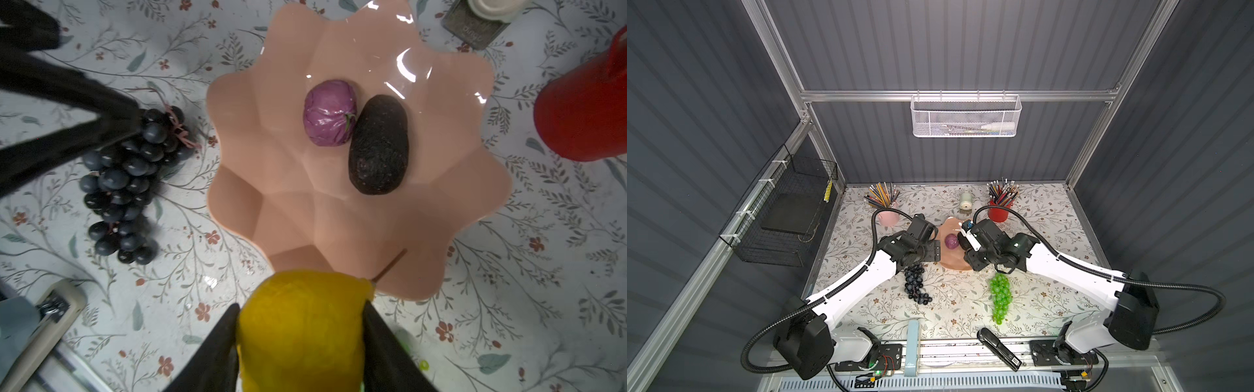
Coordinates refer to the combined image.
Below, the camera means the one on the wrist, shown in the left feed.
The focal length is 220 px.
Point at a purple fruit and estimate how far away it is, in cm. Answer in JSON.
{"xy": [330, 113], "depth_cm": 19.4}
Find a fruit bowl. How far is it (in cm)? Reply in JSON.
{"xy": [339, 221], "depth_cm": 22.5}
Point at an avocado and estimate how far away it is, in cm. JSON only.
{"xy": [378, 145], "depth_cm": 18.6}
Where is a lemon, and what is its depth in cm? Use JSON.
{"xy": [298, 335], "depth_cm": 7.1}
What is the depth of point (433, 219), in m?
0.196
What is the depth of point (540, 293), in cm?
22.0
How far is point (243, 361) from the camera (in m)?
0.075
